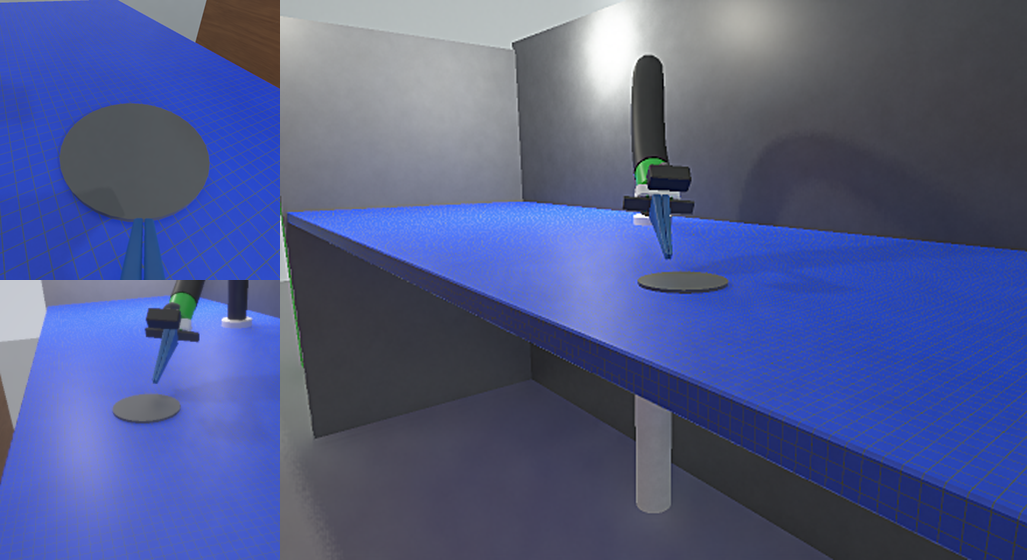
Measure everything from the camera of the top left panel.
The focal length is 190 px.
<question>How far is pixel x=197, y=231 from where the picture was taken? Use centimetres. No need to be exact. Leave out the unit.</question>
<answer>10</answer>
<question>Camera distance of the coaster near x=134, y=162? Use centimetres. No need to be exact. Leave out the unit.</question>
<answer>13</answer>
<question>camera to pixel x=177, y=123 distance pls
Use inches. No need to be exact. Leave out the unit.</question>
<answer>6</answer>
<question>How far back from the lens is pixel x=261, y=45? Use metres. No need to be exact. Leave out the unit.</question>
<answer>0.51</answer>
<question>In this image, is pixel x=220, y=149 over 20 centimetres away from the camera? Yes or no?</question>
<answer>no</answer>
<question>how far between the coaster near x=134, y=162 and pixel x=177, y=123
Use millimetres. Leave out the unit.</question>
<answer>53</answer>
